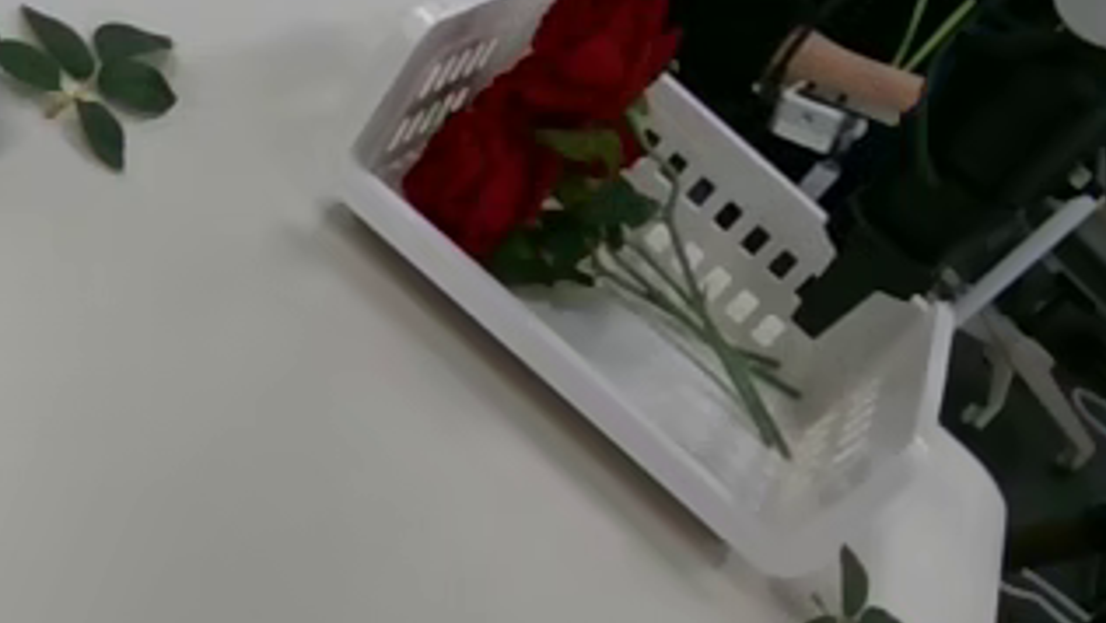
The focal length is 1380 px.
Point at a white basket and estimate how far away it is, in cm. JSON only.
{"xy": [743, 239], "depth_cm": 93.4}
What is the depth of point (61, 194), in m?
0.658
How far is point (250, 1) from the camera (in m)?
0.904
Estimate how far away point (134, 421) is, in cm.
58.4
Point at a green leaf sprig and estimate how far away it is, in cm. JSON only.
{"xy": [120, 68], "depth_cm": 75.0}
